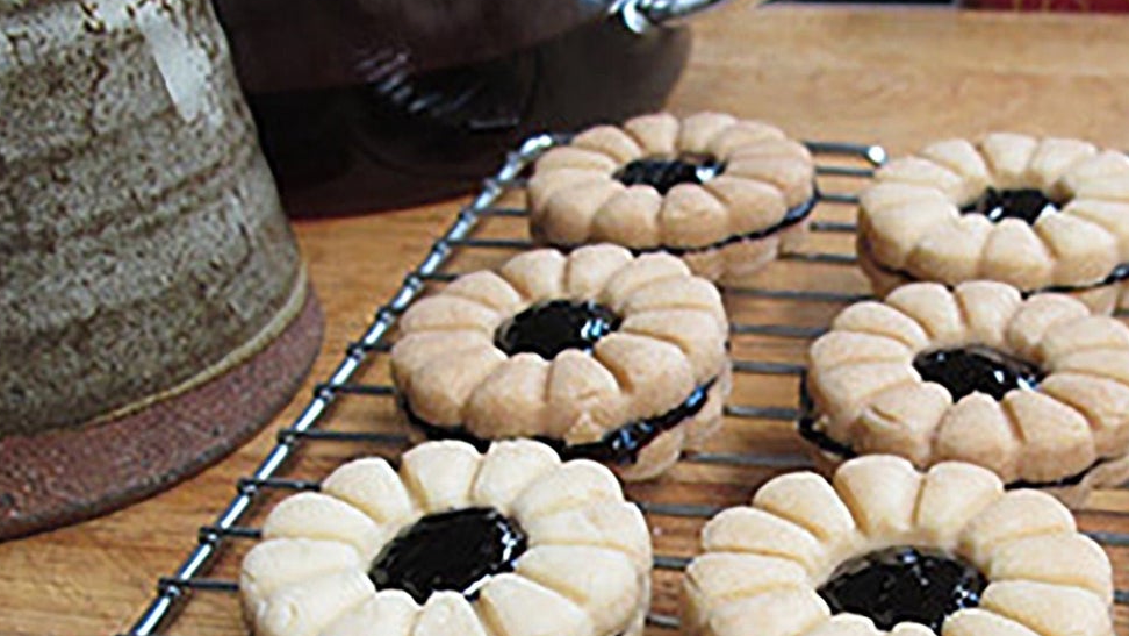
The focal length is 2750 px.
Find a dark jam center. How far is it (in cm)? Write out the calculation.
Pixel: (903, 587)
Endpoints: (817, 592), (983, 584)
Apparent size = sqrt((983 - 817)^2 + (592 - 584)^2) = 166 px
True size ≈ 2.0 cm
Distance = focal length * true size / apparent size = 2750 * 2.0 / 166 = 33.1 cm
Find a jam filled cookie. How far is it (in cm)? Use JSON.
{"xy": [900, 626], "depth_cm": 32.1}
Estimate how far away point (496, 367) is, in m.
0.38
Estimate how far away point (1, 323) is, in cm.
35.7
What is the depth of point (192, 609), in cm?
36.6
